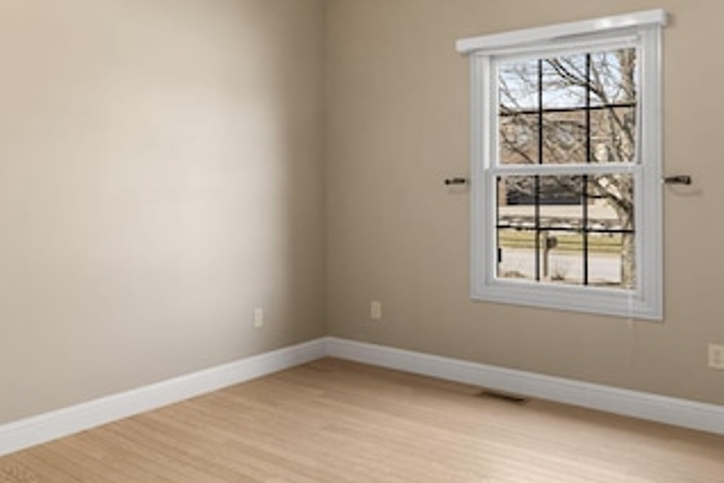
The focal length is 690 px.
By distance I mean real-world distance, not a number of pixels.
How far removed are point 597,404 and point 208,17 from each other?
3.13m

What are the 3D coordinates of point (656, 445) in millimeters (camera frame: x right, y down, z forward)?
(1364, 942, 3534)

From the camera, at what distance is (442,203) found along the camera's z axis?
452cm

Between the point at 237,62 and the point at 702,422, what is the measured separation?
322cm

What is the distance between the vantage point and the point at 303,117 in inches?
189

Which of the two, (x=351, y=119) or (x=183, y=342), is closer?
(x=183, y=342)

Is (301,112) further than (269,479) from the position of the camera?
Yes

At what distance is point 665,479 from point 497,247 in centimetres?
165

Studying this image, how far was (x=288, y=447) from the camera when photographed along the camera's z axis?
3326 millimetres

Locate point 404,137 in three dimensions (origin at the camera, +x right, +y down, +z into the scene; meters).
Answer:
(0.27, -0.70, 4.64)

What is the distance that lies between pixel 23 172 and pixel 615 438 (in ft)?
10.2

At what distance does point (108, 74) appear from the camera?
345cm

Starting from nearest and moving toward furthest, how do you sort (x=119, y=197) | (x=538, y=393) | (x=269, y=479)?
1. (x=269, y=479)
2. (x=119, y=197)
3. (x=538, y=393)

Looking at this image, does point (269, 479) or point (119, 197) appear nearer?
point (269, 479)

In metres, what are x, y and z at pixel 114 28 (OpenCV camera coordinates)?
(-1.31, -1.13, 3.47)

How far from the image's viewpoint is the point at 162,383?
3.85 m

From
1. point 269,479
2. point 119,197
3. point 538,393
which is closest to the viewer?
point 269,479

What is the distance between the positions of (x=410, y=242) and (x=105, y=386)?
212 centimetres

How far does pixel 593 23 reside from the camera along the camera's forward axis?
3.82 m

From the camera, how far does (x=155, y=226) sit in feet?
12.4

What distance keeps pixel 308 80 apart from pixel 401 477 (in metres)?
2.82

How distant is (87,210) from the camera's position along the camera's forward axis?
3409mm

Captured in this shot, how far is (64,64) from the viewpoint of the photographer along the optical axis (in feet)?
10.6
